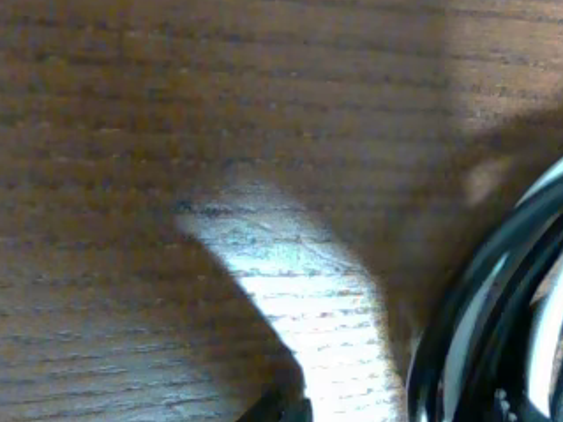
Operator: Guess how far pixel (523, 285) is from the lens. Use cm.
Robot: 8.8
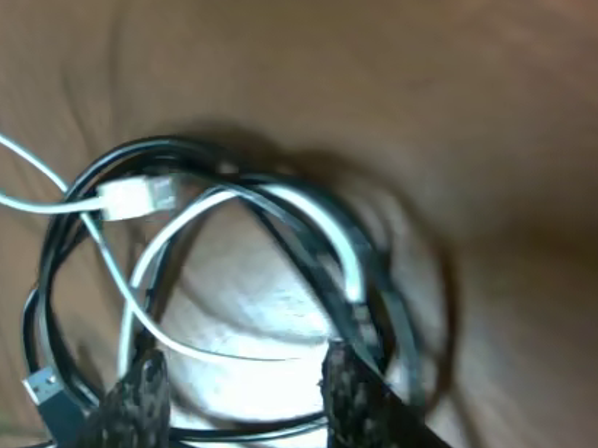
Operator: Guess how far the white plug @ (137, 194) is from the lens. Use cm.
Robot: 16.6
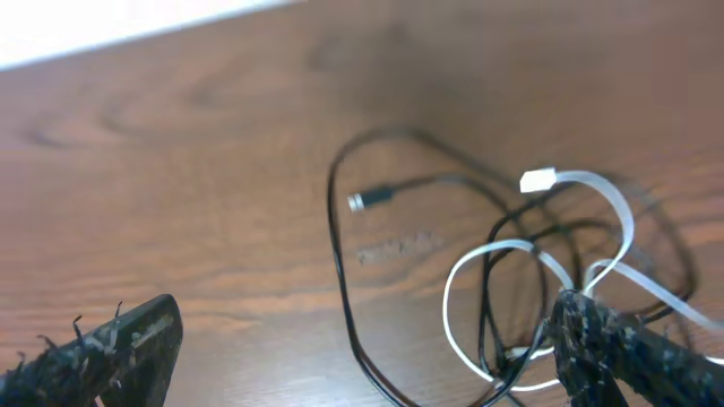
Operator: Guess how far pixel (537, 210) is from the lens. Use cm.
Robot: 33.9
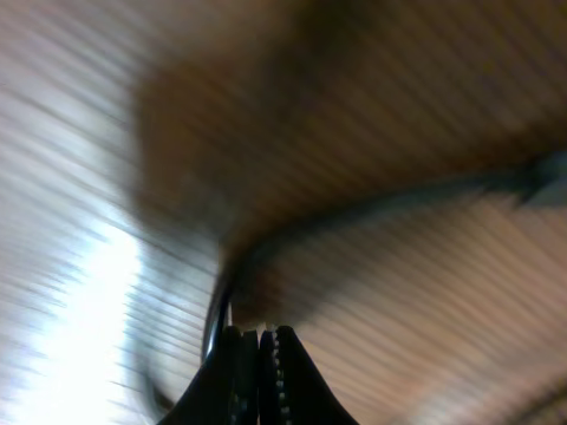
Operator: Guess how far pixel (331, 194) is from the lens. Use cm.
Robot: 8.4
